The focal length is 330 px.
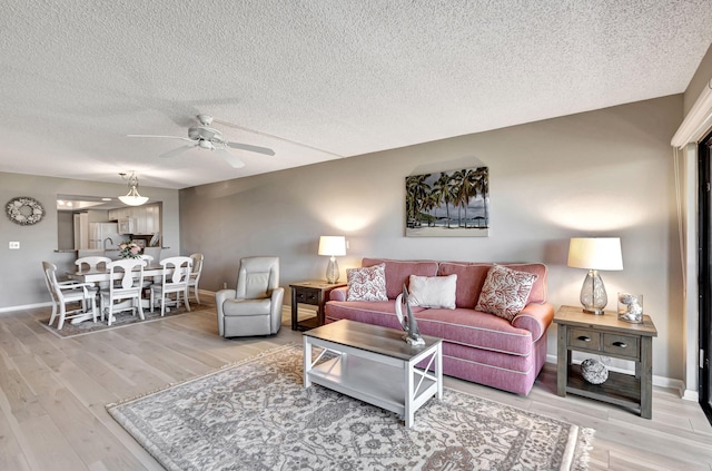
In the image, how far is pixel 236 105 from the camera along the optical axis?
2875 mm

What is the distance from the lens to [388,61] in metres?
2.20

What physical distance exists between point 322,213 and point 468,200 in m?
2.32

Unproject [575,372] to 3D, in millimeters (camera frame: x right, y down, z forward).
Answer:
(1921, 1196, 2861)

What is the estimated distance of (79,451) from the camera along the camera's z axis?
195 centimetres

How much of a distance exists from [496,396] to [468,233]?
177cm

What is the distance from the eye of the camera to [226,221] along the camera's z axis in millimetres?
6711

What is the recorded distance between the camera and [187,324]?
15.5 feet

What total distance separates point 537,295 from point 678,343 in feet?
3.53

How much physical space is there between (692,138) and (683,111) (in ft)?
1.30

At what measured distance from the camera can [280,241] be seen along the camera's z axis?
5742 millimetres

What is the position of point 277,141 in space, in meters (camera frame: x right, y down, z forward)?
(-0.97, -1.16, 4.05)

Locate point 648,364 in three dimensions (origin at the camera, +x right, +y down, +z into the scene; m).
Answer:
(2.05, 0.90, 2.29)

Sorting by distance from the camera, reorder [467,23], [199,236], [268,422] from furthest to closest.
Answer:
[199,236]
[268,422]
[467,23]

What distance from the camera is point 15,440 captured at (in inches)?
81.0

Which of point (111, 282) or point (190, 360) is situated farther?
point (111, 282)

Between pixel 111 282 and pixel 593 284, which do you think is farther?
pixel 111 282

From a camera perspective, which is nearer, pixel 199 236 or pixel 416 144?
pixel 416 144

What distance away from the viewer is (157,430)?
214 cm

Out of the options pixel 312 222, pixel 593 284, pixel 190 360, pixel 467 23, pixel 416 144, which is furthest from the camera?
pixel 312 222

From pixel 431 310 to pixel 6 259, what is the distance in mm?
7212

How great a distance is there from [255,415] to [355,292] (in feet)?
5.75

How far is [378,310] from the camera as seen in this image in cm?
337
